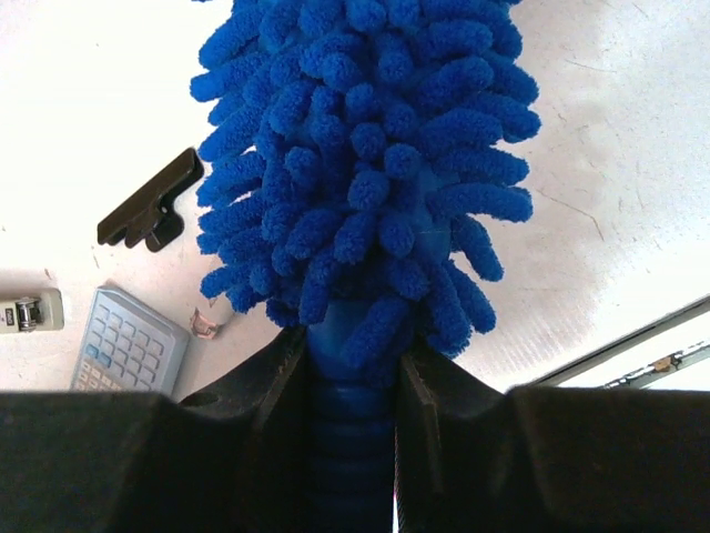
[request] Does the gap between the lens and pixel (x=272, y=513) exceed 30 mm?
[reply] Yes.
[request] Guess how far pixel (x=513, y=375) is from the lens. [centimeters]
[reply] 22.3 cm.
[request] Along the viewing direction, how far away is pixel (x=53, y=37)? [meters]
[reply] 0.325 m.
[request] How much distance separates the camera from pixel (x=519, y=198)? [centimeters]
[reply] 10.8 cm.
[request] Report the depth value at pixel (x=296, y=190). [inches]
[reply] 4.2 in.
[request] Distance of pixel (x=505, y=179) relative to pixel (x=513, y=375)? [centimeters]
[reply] 14.4 cm.
